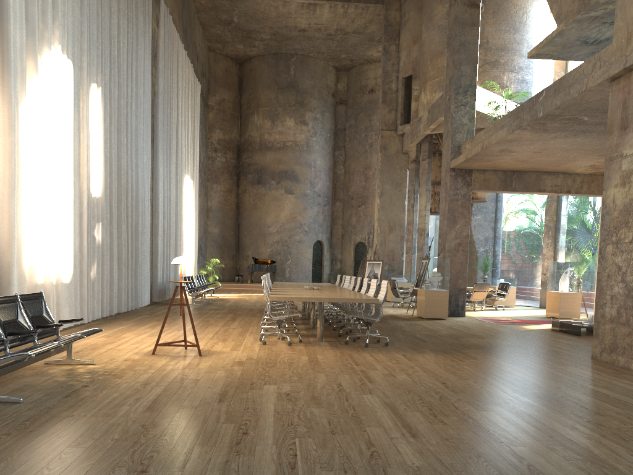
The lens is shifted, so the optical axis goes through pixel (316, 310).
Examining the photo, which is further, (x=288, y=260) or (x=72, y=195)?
(x=288, y=260)

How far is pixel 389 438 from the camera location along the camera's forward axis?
383cm

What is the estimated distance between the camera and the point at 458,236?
14207 millimetres

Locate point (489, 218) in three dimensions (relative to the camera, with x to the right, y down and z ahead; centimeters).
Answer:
(663, -355, 2076)

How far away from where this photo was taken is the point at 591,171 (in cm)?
1385

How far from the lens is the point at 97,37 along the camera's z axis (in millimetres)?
10101

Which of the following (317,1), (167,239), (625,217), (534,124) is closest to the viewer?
(625,217)

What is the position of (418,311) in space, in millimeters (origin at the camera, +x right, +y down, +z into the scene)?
(2618, 10, 13904)

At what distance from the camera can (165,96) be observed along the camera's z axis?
16.0m

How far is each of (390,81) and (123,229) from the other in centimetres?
1312

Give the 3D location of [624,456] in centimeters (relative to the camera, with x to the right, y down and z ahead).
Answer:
(203, 96, 359)

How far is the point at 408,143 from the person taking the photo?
1990 cm

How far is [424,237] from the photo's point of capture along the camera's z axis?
66.4 ft

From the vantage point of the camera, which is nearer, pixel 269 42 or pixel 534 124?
pixel 534 124

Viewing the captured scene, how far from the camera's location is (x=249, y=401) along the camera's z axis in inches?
188

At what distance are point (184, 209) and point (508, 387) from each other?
16162 millimetres

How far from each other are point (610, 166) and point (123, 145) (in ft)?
31.4

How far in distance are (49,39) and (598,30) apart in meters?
10.3

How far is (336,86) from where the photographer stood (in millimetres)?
28643

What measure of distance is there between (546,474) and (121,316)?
10331 millimetres

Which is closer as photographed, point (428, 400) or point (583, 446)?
point (583, 446)

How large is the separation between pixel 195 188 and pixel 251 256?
15.1 ft

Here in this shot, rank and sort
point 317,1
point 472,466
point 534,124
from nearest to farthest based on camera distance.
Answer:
point 472,466
point 534,124
point 317,1
